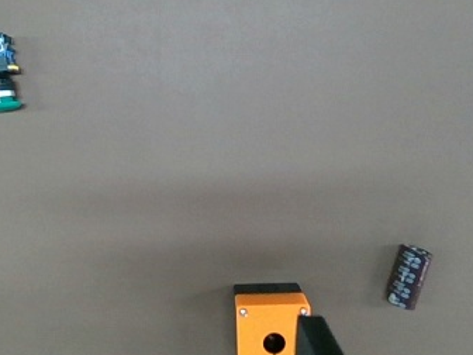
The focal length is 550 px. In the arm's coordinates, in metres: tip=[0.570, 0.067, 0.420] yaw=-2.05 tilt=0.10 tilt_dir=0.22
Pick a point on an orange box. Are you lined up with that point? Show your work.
Orange box: at (268, 334)
Where the gripper would land: (189, 170)
Error right in the image ≈ 0.078 m
Error up in the image ≈ -0.158 m
Image right, in the arm's axes = (cos(yaw), sin(yaw)) = (cos(-2.05), sin(-2.05)) = (-0.461, -0.887)
Image up, in the arm's axes = (-sin(yaw), cos(yaw)) = (0.887, -0.461)
Move = error right × image right + error up × image up = 0.078 × (-0.461, -0.887) + (-0.158) × (0.887, -0.461) = (-0.176, 0.004) m
Goal = tip + move = (0.570, 0.067) + (-0.176, 0.004) = (0.394, 0.071) m
Length of the move = √((-0.176)² + 0.004²) = 0.176 m
Lined up (within 0.02 m)? 0.176 ≥ 0.02, so no
